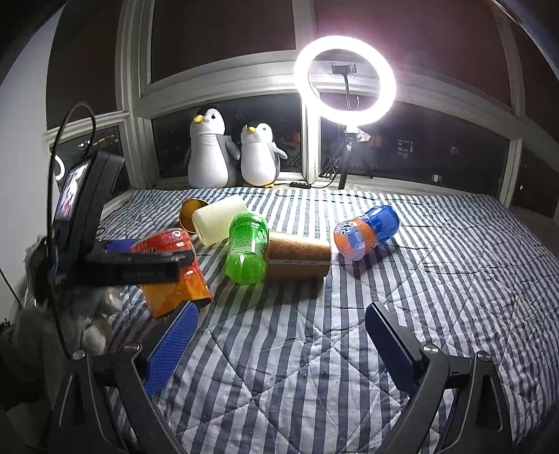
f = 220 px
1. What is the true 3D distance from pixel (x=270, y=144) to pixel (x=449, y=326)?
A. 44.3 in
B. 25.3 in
B
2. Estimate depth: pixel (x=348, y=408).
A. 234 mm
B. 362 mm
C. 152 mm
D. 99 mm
C
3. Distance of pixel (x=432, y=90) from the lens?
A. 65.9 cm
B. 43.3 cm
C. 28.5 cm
B
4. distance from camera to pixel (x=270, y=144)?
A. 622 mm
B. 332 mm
A
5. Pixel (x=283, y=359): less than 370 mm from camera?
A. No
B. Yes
B
